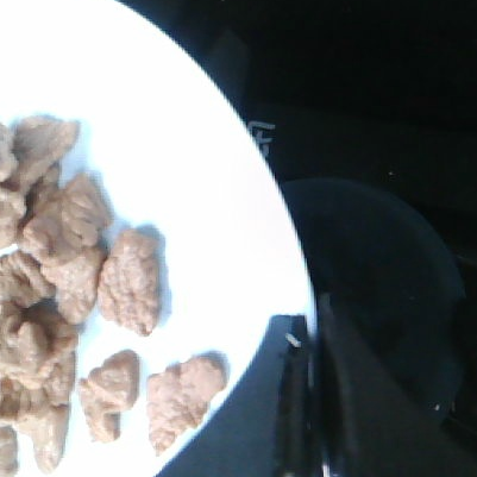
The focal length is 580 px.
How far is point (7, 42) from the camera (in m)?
0.14
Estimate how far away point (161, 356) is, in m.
0.14
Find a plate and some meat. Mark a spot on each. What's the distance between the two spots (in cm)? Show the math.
Plate: pixel (20, 44), depth: about 13.7 cm
Meat: pixel (129, 299), depth: about 14.0 cm
Offset across the image: about 6.4 cm
Depth offset = 14.0 - 13.7 = 0.3 cm
Straight-line distance = sqrt(offset across the image^2 + depth offset^2) = sqrt(6.4^2 + 0.3^2) = 6.4 cm
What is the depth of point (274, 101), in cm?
25.9
